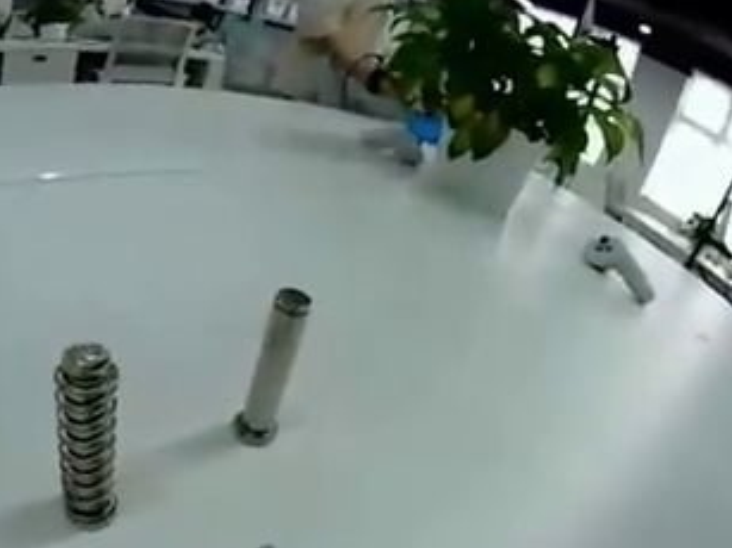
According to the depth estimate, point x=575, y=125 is 64 centimeters from the camera.
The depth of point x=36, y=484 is 12 centimeters.
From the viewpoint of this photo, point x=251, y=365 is 21 centimeters away.
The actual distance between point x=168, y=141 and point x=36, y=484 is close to 48 centimeters.
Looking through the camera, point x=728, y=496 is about 26 centimeters away.
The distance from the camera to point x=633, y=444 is 27 centimeters.
